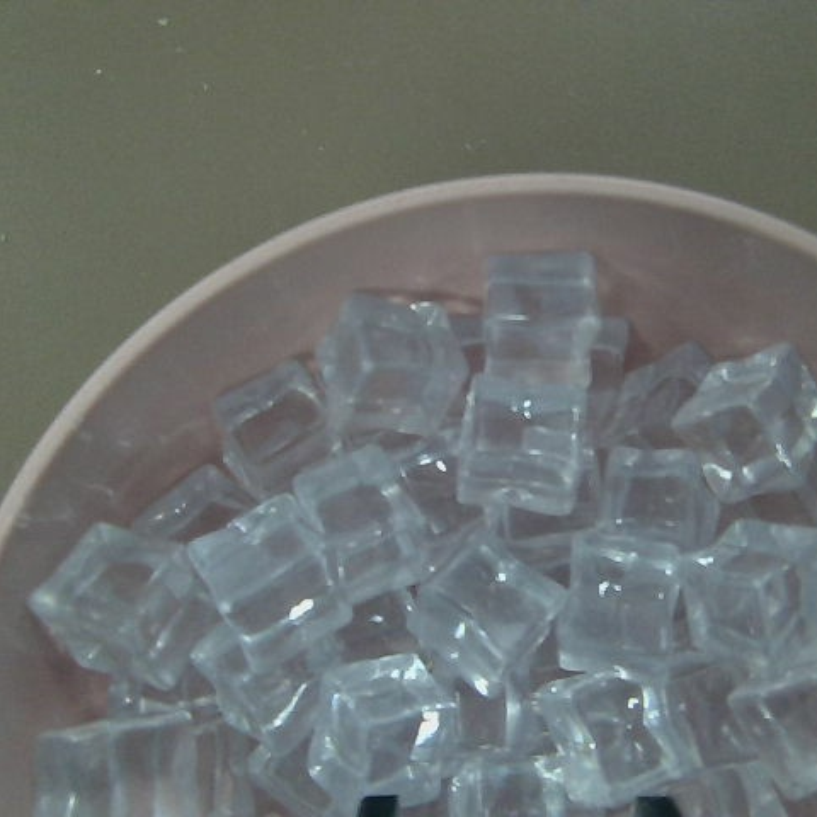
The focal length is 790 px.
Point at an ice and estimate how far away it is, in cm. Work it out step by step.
Location: (494, 596)
Edges: (442, 665), (521, 562)
Apparent size = sqrt((521 - 442)^2 + (665 - 562)^2) = 130 px
Actual size: about 2.7 cm
Distance = focal length * actual size / apparent size = 790 * 2.7 / 130 = 16.4 cm
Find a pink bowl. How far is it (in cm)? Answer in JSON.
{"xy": [174, 411], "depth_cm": 15.8}
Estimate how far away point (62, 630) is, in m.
0.150
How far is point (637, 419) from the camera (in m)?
0.176
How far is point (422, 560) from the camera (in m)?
0.166
